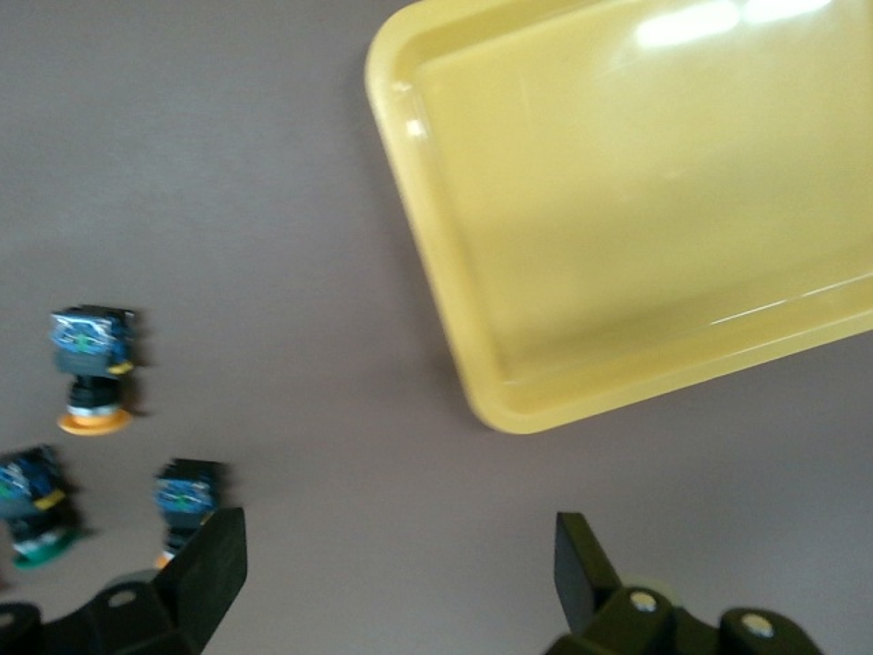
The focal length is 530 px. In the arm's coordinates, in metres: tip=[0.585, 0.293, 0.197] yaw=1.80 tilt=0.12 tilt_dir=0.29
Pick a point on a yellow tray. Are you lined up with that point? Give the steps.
Yellow tray: at (634, 178)
Where the gripper would land: (418, 345)
Offset right in the picture: about 0.141 m
Offset up in the picture: about 0.111 m
Picture right, in the arm's axes = (cos(yaw), sin(yaw)) = (cos(1.80), sin(1.80)) = (-0.227, 0.974)
Picture up, in the arm's axes = (-sin(yaw), cos(yaw)) = (-0.974, -0.227)
Move = offset right * picture right + offset up * picture up = 0.141 * (-0.227, 0.974) + 0.111 * (-0.974, -0.227) = (-0.140, 0.112) m
New position = tip + move = (0.585, 0.293) + (-0.140, 0.112) = (0.445, 0.405) m
Length of the move = sqrt((-0.140)^2 + 0.112^2) = 0.179 m
Lined up (within 0.02 m)? 0.179 >= 0.02, so no
